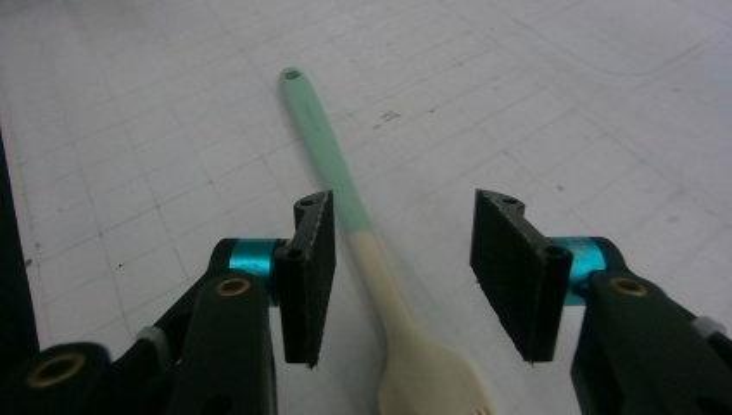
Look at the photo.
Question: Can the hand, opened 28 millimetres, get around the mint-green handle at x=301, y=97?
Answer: yes

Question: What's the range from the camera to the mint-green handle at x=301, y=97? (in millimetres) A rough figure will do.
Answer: 183 millimetres

